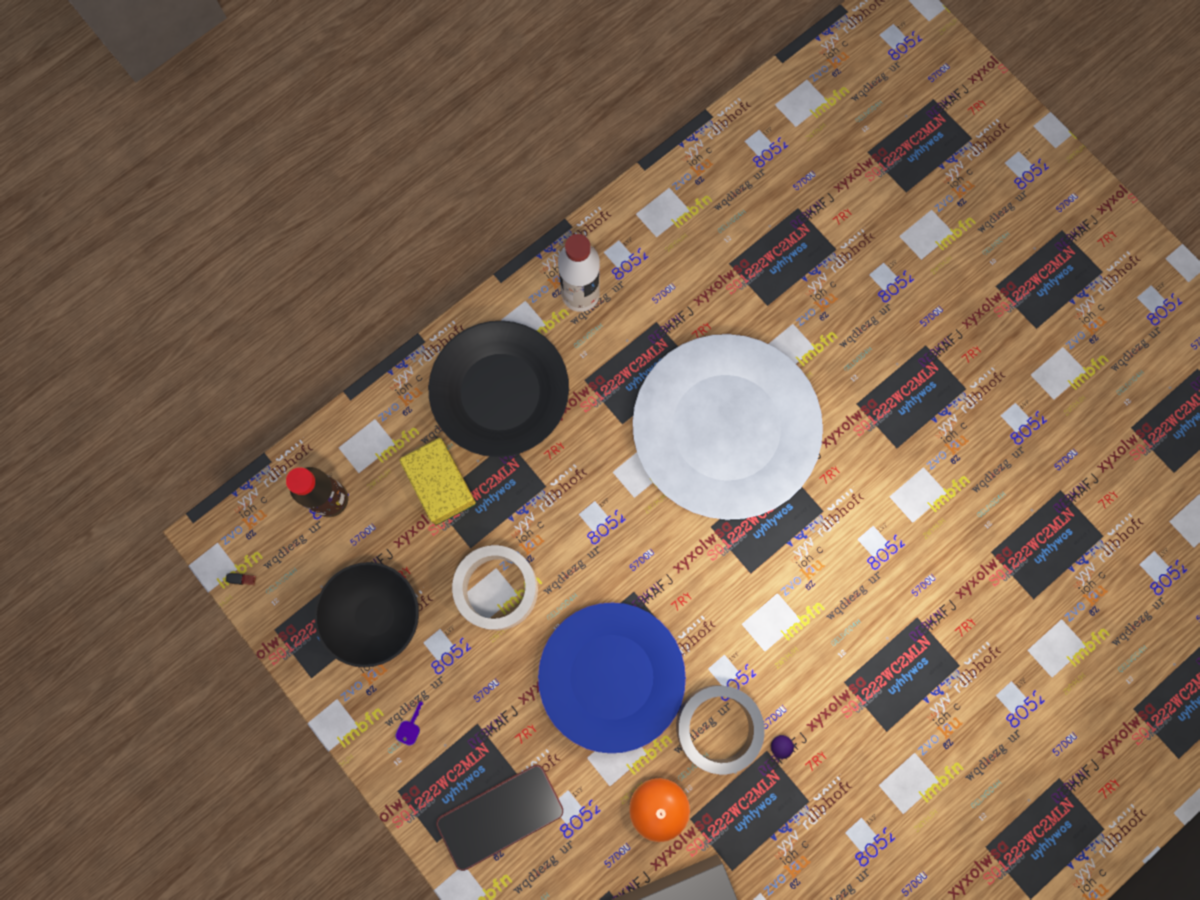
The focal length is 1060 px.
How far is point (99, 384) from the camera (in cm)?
211.1
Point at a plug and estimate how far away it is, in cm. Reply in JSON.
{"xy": [240, 579], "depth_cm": 131.6}
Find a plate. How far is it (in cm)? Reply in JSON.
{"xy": [611, 678], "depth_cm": 130.1}
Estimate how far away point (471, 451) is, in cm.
133.7
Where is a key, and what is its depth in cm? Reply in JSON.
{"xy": [409, 729], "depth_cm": 129.0}
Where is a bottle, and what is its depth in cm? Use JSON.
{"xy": [317, 491], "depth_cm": 123.4}
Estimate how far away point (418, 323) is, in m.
2.14
